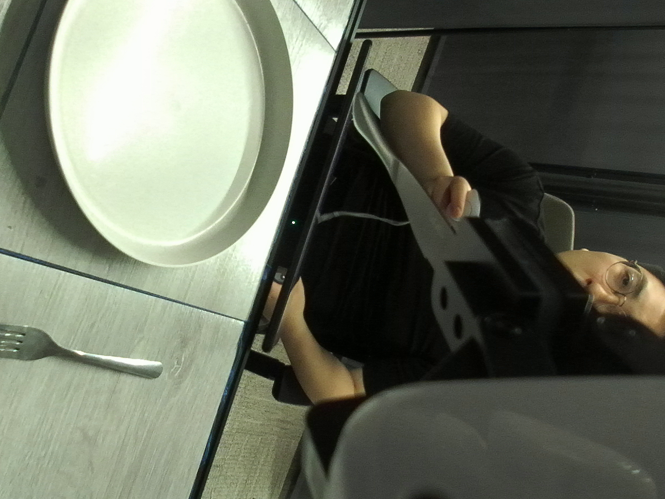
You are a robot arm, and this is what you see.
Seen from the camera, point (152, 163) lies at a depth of 43 centimetres.
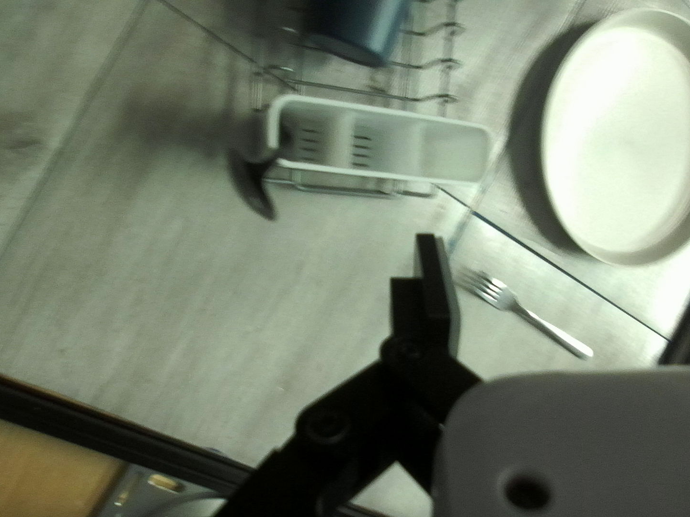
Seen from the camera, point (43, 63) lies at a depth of 37 centimetres.
